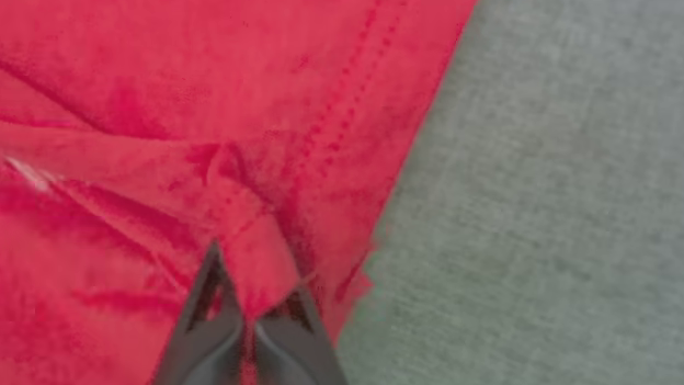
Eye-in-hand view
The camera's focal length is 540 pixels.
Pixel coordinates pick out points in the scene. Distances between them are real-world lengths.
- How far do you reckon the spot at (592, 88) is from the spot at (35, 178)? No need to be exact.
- 13 cm
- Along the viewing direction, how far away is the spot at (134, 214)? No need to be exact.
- 11 cm
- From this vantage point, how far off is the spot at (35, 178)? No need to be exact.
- 12 cm
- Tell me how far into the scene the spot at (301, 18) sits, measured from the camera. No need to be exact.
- 12 cm
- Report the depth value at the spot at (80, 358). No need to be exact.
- 11 cm
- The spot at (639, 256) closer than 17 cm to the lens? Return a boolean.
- True
